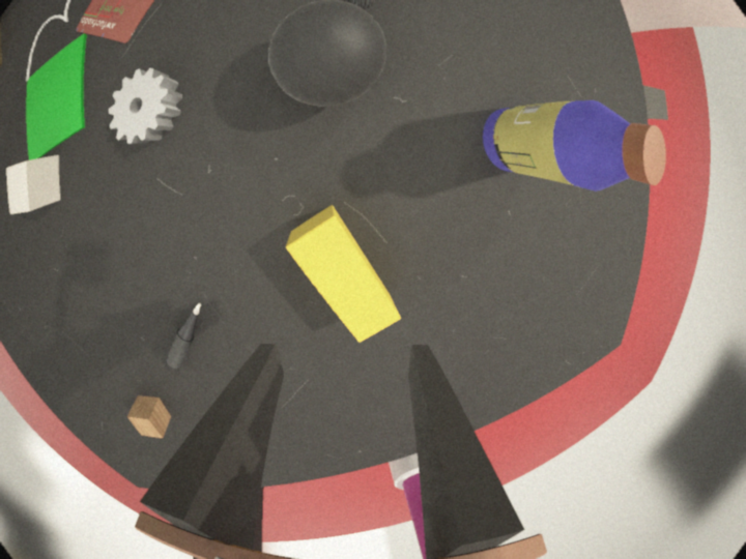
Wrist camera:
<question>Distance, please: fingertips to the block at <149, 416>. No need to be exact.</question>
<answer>28 cm.</answer>
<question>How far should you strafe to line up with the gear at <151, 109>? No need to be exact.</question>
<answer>13 cm to the left.</answer>
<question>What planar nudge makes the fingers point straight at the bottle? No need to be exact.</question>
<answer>12 cm to the right / 9 cm up.</answer>
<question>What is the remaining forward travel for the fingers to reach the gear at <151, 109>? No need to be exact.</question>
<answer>8 cm.</answer>
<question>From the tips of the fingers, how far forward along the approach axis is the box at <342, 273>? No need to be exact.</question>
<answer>8 cm.</answer>
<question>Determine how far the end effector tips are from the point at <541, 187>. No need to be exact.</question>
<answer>23 cm.</answer>
